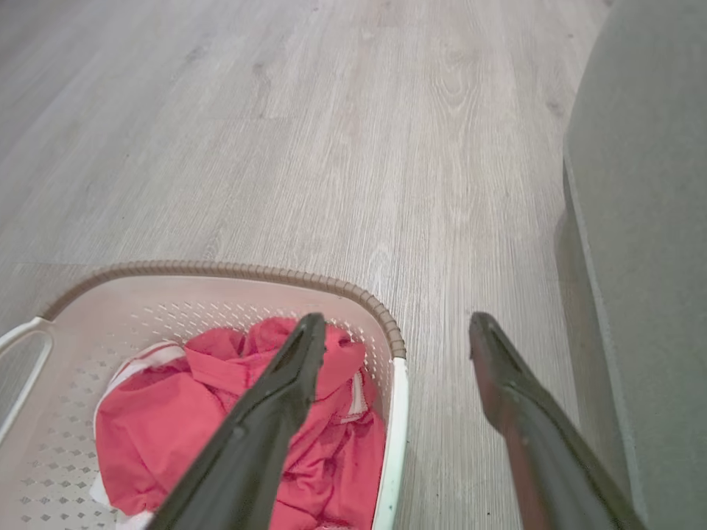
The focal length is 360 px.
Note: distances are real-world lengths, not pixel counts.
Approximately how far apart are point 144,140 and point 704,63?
757 millimetres

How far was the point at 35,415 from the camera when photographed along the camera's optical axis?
0.946ft

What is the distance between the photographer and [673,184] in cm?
19.3

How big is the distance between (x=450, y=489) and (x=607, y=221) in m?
0.27

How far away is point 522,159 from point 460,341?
11.76 inches

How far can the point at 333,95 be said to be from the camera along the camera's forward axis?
0.67 m

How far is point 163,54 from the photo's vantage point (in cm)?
83.2

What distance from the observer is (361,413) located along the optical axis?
1.066ft

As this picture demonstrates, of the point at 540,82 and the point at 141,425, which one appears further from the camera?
the point at 540,82

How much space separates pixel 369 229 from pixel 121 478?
0.35m

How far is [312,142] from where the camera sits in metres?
0.60

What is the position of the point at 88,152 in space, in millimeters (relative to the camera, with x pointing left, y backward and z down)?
(463, -680, -198)

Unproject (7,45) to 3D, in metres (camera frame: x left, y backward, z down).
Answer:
(0.908, -1.005, -0.579)

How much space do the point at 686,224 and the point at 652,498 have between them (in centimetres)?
16.1

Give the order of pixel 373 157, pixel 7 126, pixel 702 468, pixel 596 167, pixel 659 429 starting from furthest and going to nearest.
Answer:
pixel 7 126, pixel 373 157, pixel 596 167, pixel 659 429, pixel 702 468

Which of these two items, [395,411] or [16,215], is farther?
[16,215]

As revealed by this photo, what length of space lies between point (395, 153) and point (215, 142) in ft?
1.02

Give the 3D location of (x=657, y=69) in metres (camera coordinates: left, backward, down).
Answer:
(-0.199, -0.214, -0.129)

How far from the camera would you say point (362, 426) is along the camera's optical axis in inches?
12.76

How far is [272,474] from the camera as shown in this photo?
75 millimetres

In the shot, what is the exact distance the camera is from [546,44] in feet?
2.15

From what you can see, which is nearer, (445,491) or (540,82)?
(445,491)

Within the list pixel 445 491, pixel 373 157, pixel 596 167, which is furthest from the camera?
pixel 373 157
